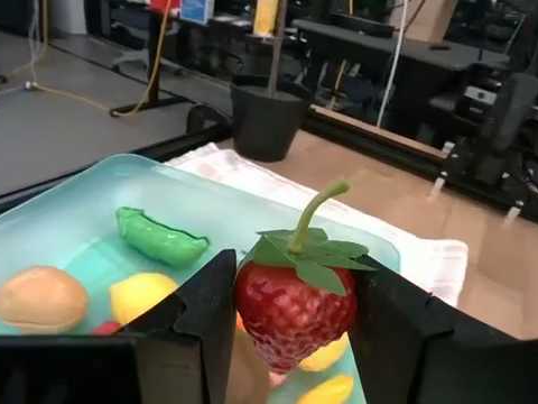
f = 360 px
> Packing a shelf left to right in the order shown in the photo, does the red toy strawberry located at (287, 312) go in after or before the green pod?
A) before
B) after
B
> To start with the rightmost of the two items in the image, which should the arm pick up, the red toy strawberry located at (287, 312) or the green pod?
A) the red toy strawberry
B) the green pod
A
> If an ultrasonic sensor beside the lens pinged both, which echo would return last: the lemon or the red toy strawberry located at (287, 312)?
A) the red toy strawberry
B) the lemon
B
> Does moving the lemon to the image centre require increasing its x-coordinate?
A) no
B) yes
B
